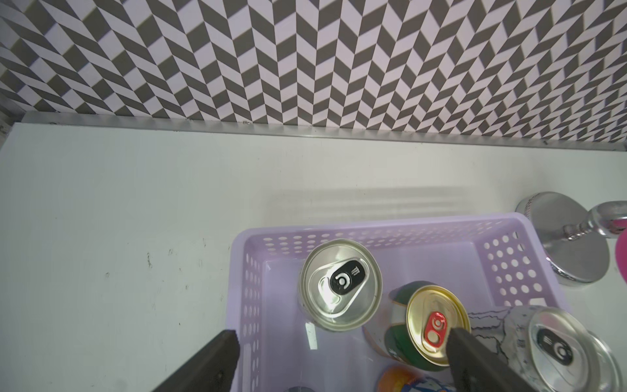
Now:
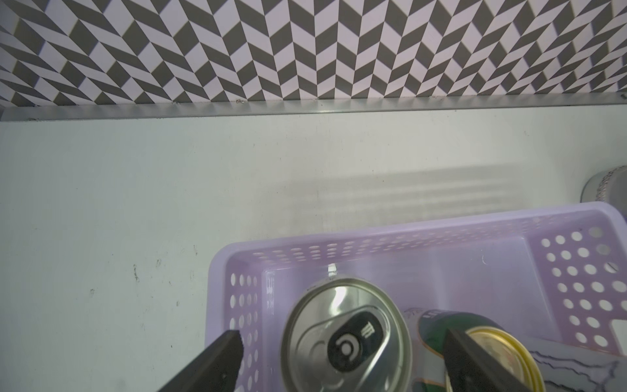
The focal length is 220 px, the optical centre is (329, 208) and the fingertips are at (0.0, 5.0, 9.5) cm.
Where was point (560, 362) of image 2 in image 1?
[484, 314]
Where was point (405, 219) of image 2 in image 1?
[381, 219]
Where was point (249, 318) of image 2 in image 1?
[255, 294]
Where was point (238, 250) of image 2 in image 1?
[254, 234]
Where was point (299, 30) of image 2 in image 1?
[303, 74]
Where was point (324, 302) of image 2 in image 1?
[327, 254]
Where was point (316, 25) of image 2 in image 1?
[316, 72]
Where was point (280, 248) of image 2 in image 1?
[286, 235]
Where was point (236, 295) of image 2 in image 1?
[248, 271]
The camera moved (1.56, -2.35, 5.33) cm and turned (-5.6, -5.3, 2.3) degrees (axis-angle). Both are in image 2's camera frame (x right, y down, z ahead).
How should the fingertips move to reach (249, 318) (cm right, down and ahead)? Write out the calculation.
Same point in image 1: (255, 294)
Lens distortion: small
Corrected for the turn = (255, 294) rotated by (5.6, 5.3, -2.3) degrees = (282, 271)
Disparity in y = 271 - 318 = -47 px
Pixels from centre = 271 - 208 = 63 px
Depth = (focal length * move down - pixels from centre * move ahead) / disparity = (220 * (-2.35) - 63 * 5.33) / (-47) = (-517 - 335.79) / (-47) = -852.79 / (-47) = 18.1 cm
Right of the camera: about -6.7 cm
Down from the camera: about 8.6 cm
Offset = (right, down, depth) - fingertips = (-6.7, 8.6, 18.1) - (0.0, 5.0, 9.5) = (-6.7, 3.6, 8.6) cm
If I closed now, would that point be between the fingertips? no
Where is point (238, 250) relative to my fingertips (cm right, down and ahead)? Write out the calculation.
Same point in image 1: (254, 234)
Lens distortion: small
Corrected for the turn = (254, 234) rotated by (5.6, 5.3, -2.3) degrees = (277, 214)
Disparity in x = 277 - 238 = 39 px
Pixels from centre = 277 - 329 = -52 px
Depth = (focal length * move right - pixels from centre * move ahead) / disparity = (220 * 1.56 - (-52) * 5.33) / 39 = (343.2 - (-277.16)) / 39 = 620.36 / 39 = 15.9 cm
Right of the camera = (x - centre x) * depth / focal length = (238 - 329) * 15.9 / 220 = -6.6 cm
Down from the camera = (y - centre y) * depth / focal length = (250 - 208) * 15.9 / 220 = 3.0 cm
Offset = (right, down, depth) - fingertips = (-6.6, 3.0, 15.9) - (0.0, 5.0, 9.5) = (-6.6, -2.0, 6.4) cm
If I closed now, would that point be between the fingertips? no
